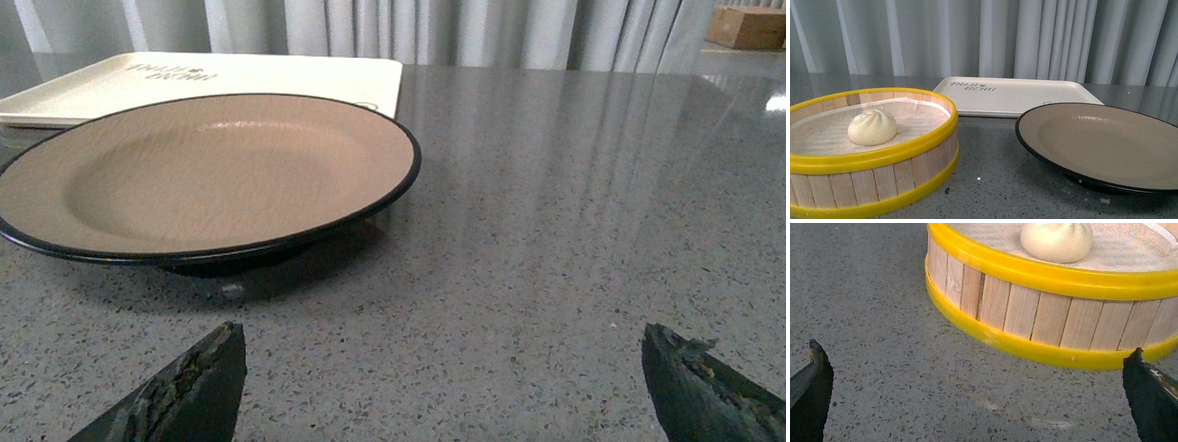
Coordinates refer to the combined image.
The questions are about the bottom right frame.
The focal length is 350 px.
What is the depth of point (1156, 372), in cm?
8.9
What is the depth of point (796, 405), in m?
0.078
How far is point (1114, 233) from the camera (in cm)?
33.7
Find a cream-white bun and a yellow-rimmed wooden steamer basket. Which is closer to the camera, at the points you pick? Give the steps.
Cream-white bun: at (1057, 236), depth ~ 26.9 cm
Yellow-rimmed wooden steamer basket: at (1049, 317), depth ~ 20.3 cm
Comparison: 20.3 < 26.9
Closer to the camera: yellow-rimmed wooden steamer basket
